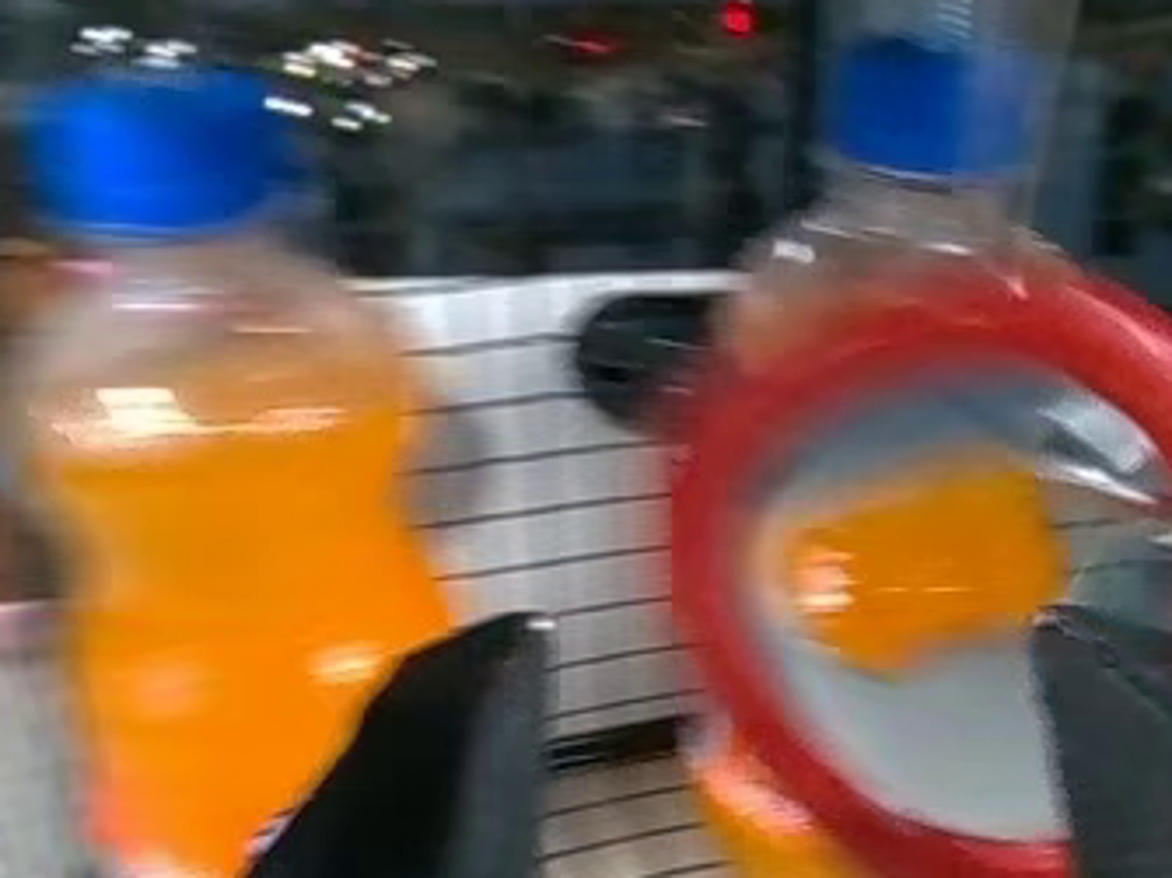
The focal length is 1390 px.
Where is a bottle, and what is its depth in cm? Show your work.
Pixel: (225, 407)
Opposite edges: (57, 540), (400, 474)
Span in pixels = √((400 − 57)² + (540 − 474)²) = 349 px
Real span ≈ 4.8 cm
Depth = focal length × real span ÷ span in pixels = 1390 × 4.8 ÷ 349 = 19.1 cm
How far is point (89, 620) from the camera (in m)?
0.200
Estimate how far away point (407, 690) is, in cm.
8.6
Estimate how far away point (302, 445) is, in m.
0.193
